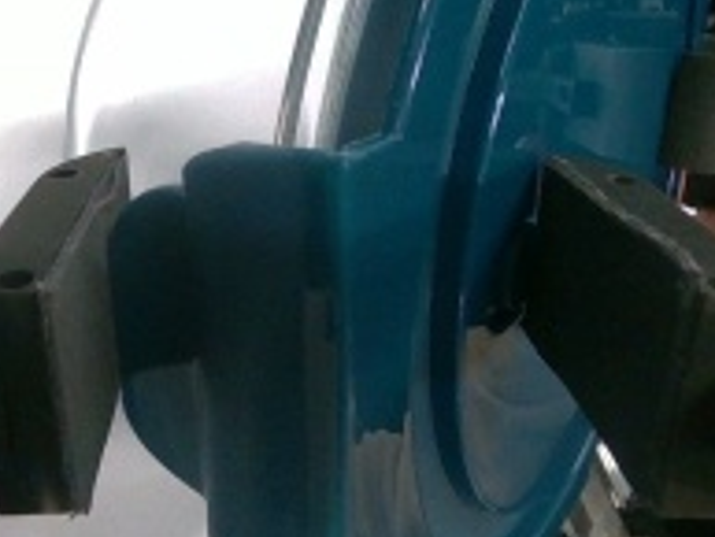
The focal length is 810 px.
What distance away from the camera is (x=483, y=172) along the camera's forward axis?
9.9cm

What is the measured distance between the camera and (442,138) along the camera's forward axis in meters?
0.092

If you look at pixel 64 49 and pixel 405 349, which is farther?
pixel 64 49

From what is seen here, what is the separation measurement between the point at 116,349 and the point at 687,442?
0.213 ft

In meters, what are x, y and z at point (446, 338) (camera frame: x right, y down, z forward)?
(0.011, 0.009, 0.102)

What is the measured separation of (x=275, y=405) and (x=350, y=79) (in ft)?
0.121

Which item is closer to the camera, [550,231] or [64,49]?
[550,231]

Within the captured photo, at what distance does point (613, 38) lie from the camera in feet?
0.446

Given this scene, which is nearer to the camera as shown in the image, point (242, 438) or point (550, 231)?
point (242, 438)

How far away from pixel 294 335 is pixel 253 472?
1.8 centimetres

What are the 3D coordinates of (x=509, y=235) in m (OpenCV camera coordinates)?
(0.020, -0.005, 0.112)

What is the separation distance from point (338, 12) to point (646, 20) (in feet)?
0.275

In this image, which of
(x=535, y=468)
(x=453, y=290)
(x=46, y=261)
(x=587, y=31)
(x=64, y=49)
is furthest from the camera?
(x=64, y=49)

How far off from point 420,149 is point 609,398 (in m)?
0.037

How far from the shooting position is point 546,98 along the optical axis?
114 mm

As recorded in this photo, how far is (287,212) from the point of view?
3.23 inches

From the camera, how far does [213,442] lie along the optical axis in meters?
0.095

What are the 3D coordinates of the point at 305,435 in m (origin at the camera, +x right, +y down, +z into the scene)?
(-0.006, 0.018, 0.089)

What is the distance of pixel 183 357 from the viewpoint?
97mm

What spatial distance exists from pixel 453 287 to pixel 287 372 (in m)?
0.024

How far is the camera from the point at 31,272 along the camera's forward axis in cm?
7.7

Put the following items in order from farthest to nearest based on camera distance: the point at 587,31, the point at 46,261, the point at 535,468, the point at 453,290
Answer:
the point at 535,468 > the point at 587,31 > the point at 453,290 > the point at 46,261

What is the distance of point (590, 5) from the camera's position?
0.122m
